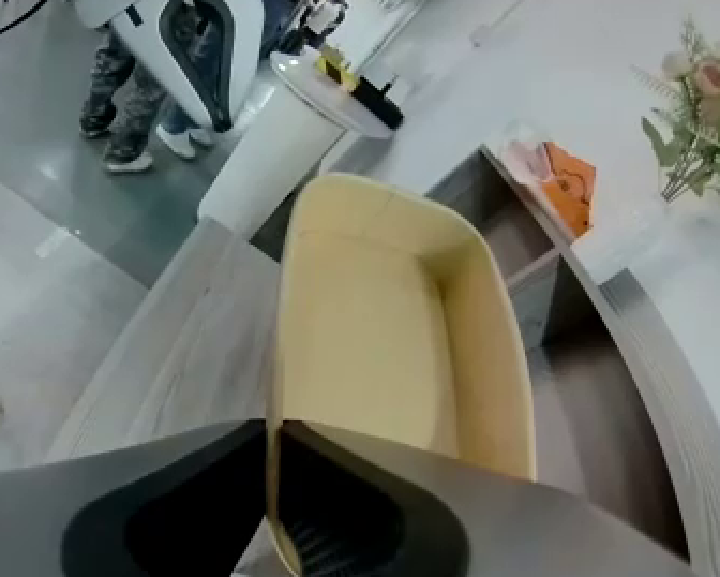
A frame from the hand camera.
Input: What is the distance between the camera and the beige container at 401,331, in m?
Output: I'd estimate 0.181m.
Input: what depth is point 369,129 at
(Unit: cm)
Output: Point 369,129 sits about 110.5cm away.
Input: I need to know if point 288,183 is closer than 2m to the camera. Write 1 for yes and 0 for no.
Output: 1
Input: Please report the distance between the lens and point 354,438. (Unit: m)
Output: About 0.099m.
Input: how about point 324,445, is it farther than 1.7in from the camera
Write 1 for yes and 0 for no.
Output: 1
